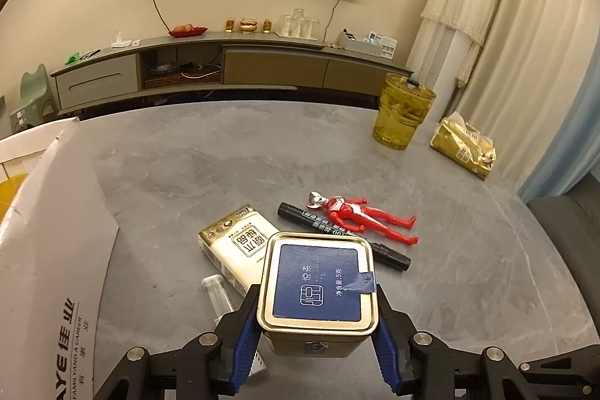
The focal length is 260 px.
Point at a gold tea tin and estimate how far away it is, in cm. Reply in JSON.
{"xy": [318, 288], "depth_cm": 10.0}
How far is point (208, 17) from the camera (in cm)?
107.1
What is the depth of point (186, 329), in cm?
15.8
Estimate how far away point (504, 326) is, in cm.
20.5
